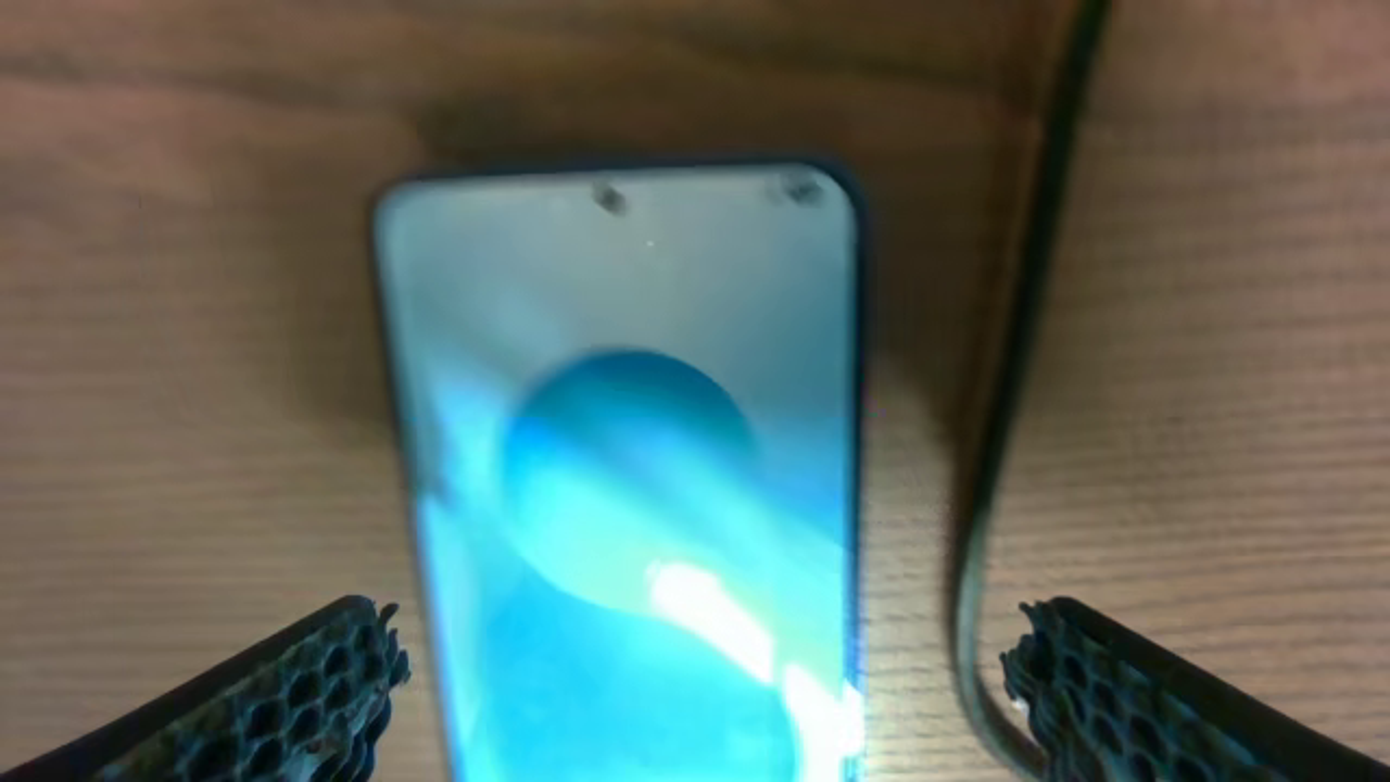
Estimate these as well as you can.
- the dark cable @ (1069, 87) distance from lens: 106 mm
